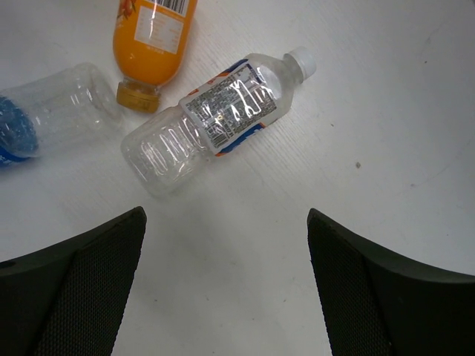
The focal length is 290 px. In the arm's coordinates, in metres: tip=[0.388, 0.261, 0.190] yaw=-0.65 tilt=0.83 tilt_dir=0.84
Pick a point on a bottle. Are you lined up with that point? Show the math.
Bottle: at (152, 27)
Where the gripper would land if lowered vertically: (218, 186)
Gap right in the picture ≈ -0.057 m
Gap up in the picture ≈ 0.138 m
Picture right, in the arm's axes = (cos(yaw), sin(yaw)) = (cos(-0.65), sin(-0.65)) = (0.796, -0.605)
Picture up, in the arm's axes = (-sin(yaw), cos(yaw)) = (0.605, 0.796)
Move = gap right × picture right + gap up × picture up = -0.057 × (0.796, -0.605) + 0.138 × (0.605, 0.796) = (0.038, 0.144) m
Goal = tip + move = (0.388, 0.261) + (0.038, 0.144) = (0.426, 0.405) m
Length of the move = √(0.038² + 0.144²) = 0.149 m
Lined up (within 0.02 m)? 0.149 ≥ 0.02, so no
